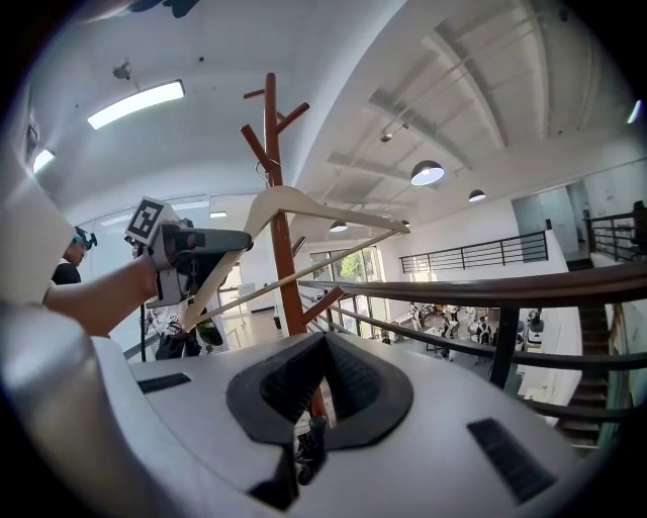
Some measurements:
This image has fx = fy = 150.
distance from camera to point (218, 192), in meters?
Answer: 1.80 m.
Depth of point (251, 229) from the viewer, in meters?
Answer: 0.22 m.
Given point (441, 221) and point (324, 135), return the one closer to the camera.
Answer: Point (324, 135).
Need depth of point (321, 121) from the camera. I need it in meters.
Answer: 0.93 m.
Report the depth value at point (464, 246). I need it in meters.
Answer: 4.03 m.
